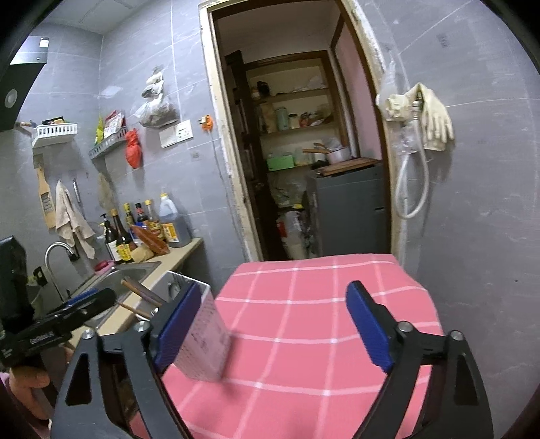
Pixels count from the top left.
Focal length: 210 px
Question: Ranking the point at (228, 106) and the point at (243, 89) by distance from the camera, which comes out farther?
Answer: The point at (243, 89) is further.

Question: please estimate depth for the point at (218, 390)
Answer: That's 24.9 cm.

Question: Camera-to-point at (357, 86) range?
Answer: 125.4 cm or so.

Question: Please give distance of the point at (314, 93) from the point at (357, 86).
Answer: It's about 63.4 cm.

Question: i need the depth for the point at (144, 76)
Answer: Close to 69.9 cm.

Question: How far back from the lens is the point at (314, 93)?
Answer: I'd estimate 177.4 cm.

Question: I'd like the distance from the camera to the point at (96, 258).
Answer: Depth: 77.3 cm.

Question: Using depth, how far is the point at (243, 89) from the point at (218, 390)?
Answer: Just about 186.4 cm.

